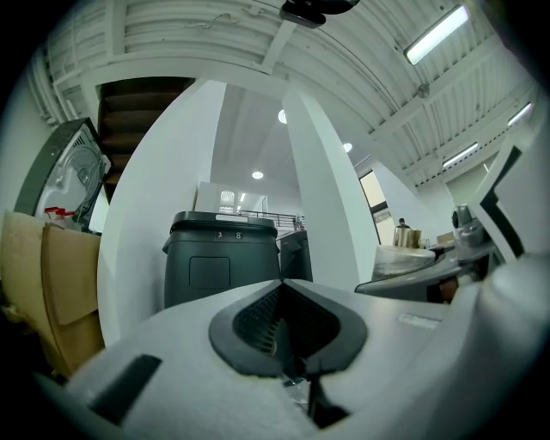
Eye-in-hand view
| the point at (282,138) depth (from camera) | 443.4 cm |
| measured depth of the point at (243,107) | 329.7 cm |
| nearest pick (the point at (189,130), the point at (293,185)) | The point at (189,130) |
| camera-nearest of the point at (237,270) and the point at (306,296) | The point at (306,296) |
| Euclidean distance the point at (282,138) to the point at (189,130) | 437.1 cm |
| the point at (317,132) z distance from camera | 58.7 cm |
